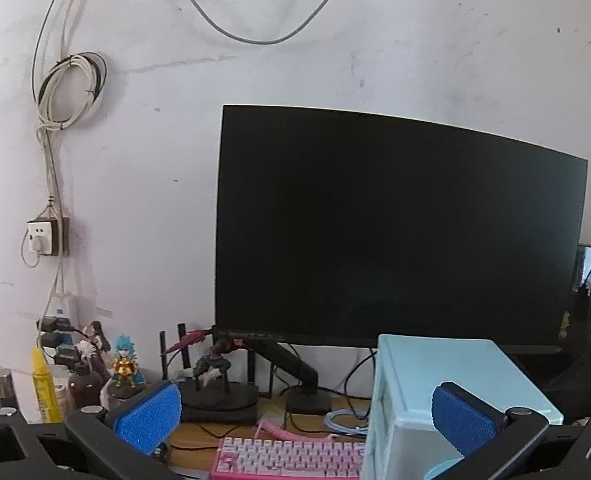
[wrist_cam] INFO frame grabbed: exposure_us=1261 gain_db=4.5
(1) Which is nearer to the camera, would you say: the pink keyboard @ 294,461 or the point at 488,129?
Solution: the pink keyboard @ 294,461
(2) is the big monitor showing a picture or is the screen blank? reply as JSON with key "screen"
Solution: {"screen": "blank"}
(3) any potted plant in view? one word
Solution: No
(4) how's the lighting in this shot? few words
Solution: fairly even, soft indoor light
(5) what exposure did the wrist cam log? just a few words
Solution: 1261 µs
